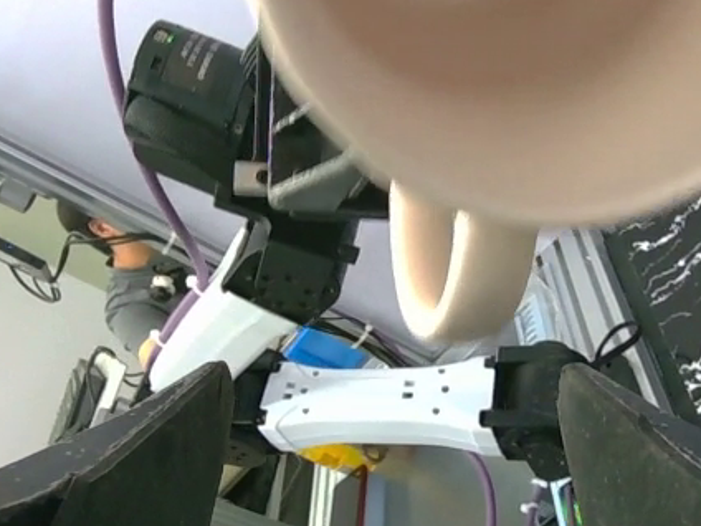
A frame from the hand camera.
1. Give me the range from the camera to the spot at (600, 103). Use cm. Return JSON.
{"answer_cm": 10.8}
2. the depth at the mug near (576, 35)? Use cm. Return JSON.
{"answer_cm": 11.9}
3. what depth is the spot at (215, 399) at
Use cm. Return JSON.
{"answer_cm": 13.5}
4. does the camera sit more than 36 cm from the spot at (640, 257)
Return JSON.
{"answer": true}
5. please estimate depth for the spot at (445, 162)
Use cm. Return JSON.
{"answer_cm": 9.5}
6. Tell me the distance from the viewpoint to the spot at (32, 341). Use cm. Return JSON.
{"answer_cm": 241.5}
